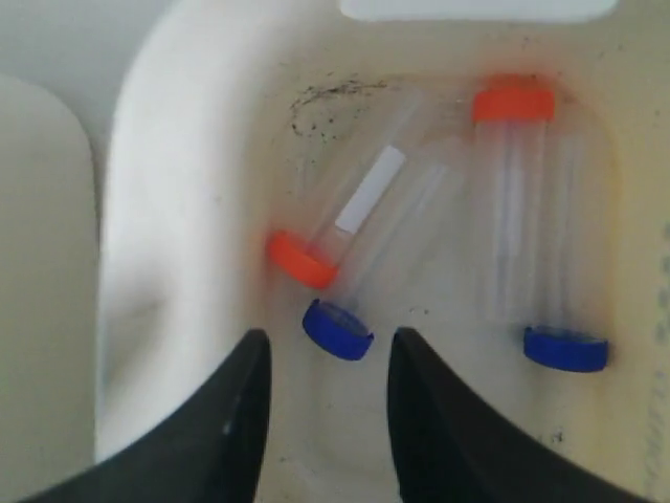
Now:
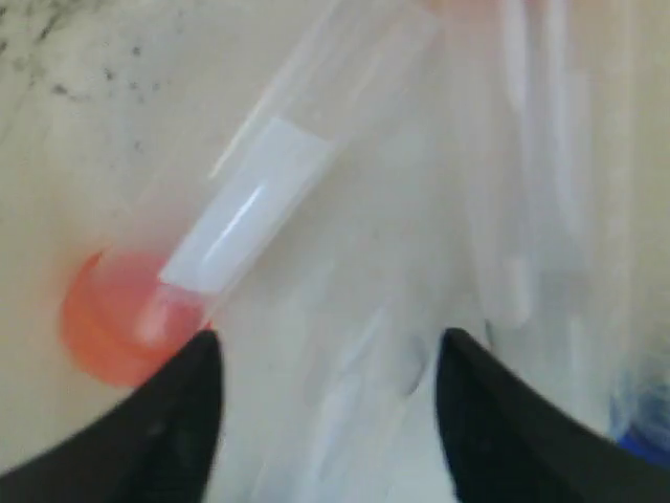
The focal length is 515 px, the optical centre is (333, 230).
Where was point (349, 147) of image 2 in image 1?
[414, 181]
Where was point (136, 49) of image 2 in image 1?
[331, 120]
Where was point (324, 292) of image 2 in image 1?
[382, 252]
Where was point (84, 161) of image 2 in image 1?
[291, 160]
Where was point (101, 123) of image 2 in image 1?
[303, 146]
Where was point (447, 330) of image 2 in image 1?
on the gripper
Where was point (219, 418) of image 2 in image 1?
on the gripper
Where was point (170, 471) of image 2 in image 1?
on the gripper
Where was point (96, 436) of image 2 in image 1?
on the gripper
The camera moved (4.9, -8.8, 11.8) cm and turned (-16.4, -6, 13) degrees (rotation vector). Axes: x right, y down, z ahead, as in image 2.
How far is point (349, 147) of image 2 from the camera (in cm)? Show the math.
Match in image 1: (414, 181)
Lens distortion: small
With the camera's turn undone = (414, 181) rotated by (16.4, 6, -13) degrees = (447, -4)
Shift in y = -4 - 147 = -151 px
Pixels from centre = -4 - 230 = -234 px
Depth = (focal length × move down - pixels from centre × move ahead) / shift = (515 × (-8.8) - (-234) × 11.8) / (-151) = (-4532 - (-2761.2)) / (-151) = -1770.8 / (-151) = 11.7 cm
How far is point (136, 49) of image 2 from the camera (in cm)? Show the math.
Match in image 1: (331, 120)
Lens distortion: small
With the camera's turn undone = (331, 120) rotated by (16.4, 6, -13) degrees = (342, -51)
Shift in x = 342 - 136 = 206 px
Pixels from centre = 342 - 333 = 9 px
Depth = (focal length × move right - pixels from centre × move ahead) / shift = (515 × 4.9 - 9 × 11.8) / 206 = (2523.5 - 106.2) / 206 = 2417.3 / 206 = 11.7 cm
